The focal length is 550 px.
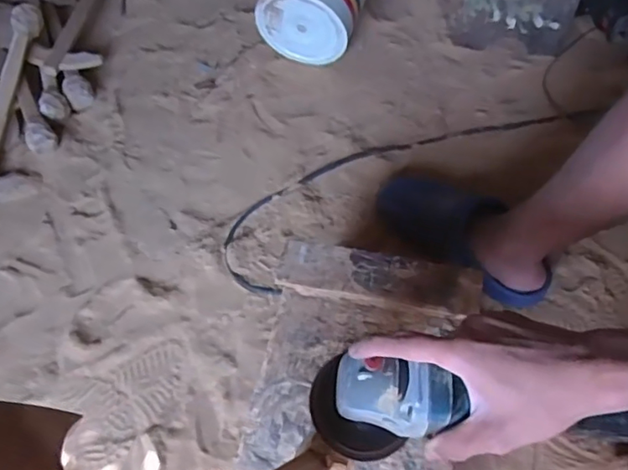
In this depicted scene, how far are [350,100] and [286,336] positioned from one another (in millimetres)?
525

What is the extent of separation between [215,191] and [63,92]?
13.78 inches

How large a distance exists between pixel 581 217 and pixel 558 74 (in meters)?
0.52

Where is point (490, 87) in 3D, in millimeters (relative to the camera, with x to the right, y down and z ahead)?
(319, -268, 986)

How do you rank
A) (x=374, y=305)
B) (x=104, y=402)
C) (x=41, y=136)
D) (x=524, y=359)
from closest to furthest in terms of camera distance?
(x=524, y=359)
(x=374, y=305)
(x=104, y=402)
(x=41, y=136)

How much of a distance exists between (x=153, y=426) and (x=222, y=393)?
98 millimetres

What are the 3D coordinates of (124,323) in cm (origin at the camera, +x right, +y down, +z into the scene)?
(-27.8, 12.9, 82.3)

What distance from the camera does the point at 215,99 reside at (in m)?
1.01

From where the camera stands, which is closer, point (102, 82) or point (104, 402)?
point (104, 402)

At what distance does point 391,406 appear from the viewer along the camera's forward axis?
1.395 feet

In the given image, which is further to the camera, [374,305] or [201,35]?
[201,35]

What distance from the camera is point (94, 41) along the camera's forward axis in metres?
1.07

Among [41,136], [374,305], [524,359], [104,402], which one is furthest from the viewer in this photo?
[41,136]

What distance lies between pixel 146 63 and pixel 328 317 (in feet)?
2.32

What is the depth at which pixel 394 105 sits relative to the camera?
0.99m

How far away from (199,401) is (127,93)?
60.3cm

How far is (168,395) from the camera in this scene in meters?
0.77

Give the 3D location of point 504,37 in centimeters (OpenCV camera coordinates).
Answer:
(35.0, -36.4, 99.7)

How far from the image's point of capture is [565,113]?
3.133 feet

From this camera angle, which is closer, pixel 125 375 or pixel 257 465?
pixel 257 465

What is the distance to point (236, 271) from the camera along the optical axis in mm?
846

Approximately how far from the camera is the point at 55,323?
0.83 metres

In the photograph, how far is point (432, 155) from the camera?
93.8 centimetres
